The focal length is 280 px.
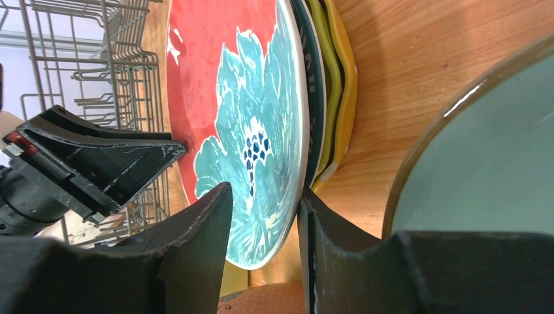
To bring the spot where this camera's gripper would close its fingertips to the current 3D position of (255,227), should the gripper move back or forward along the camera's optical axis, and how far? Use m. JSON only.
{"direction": "forward", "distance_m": 0.029}

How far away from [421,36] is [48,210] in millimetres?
308

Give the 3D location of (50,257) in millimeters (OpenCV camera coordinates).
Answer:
(-28, 13, 35)

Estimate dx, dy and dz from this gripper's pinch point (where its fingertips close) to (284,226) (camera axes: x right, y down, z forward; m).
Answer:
(0.011, 0.017, -0.011)

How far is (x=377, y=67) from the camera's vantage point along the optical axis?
0.168 metres

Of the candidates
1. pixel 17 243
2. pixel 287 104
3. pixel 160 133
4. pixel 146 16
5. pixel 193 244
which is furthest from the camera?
pixel 146 16

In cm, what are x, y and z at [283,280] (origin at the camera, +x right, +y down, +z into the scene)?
(0.9, 12.1, 27.0)

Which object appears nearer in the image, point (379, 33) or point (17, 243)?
point (17, 243)

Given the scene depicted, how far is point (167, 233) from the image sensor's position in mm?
82

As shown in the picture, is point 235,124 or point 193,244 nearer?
point 193,244

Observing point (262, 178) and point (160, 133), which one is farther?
point (160, 133)

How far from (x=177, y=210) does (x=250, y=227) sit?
0.349 meters

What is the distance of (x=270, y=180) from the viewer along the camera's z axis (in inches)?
6.57

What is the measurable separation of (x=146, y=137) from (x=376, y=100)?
21.8cm

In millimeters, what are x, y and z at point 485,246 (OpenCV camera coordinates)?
(25, 11, 33)

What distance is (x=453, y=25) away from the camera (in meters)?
0.134

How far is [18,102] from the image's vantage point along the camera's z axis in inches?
28.40

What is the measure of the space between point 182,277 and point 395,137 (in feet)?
0.453

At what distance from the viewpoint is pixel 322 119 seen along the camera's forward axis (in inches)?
5.41

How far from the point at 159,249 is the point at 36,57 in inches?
13.65

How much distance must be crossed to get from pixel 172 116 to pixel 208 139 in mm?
58

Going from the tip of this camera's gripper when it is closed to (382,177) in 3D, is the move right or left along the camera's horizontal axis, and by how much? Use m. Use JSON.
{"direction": "right", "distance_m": 0.073}

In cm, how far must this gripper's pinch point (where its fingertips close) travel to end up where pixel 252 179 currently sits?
4.0

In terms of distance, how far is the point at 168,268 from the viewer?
0.208ft

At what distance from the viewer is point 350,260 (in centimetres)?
4.2

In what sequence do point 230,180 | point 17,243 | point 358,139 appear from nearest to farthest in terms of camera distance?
point 17,243 < point 358,139 < point 230,180

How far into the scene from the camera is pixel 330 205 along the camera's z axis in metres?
0.211
